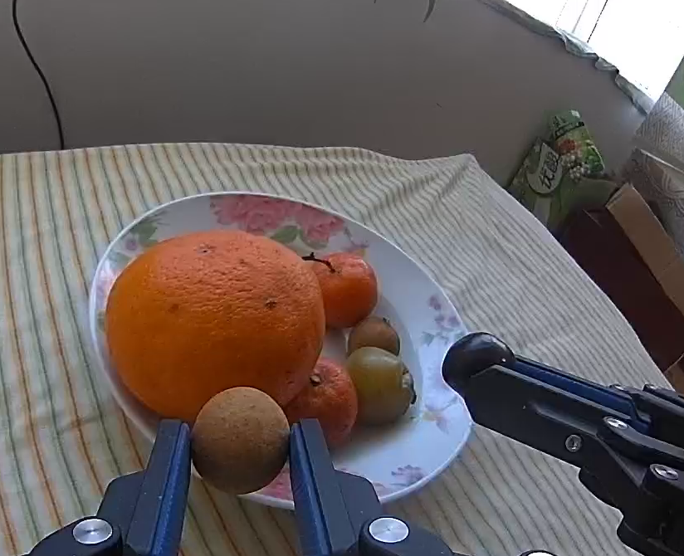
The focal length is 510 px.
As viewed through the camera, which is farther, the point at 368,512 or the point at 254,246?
the point at 254,246

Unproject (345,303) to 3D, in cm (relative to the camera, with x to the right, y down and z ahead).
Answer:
(0.2, 1.2, 24.0)

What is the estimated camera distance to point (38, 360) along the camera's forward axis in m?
0.18

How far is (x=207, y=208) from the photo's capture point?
0.25 m

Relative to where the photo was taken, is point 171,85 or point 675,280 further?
point 675,280

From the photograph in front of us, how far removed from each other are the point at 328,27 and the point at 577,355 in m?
0.41

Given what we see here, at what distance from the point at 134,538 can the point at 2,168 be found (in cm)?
27.6

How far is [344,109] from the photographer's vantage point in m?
0.60

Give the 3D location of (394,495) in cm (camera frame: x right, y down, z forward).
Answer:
(2.1, 7.5, 16.5)

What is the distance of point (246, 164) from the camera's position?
353mm

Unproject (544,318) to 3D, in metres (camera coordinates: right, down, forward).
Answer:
(0.155, 0.028, 0.363)

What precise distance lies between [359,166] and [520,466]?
264mm

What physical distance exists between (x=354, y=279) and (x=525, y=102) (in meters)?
0.67

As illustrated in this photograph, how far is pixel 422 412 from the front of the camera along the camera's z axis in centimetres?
21.6

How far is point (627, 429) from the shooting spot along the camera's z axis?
0.379 ft

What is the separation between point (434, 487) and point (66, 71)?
0.45 metres

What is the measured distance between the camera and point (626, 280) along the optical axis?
0.77 m

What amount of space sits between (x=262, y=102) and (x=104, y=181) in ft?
0.97

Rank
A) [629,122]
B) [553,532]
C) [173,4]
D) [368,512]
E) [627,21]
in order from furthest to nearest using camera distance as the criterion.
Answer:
[627,21] > [629,122] > [173,4] > [553,532] > [368,512]

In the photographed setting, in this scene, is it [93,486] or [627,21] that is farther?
[627,21]

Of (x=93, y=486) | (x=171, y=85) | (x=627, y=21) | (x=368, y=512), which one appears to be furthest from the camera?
(x=627, y=21)

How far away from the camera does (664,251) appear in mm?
723

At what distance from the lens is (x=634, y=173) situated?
42.82 inches
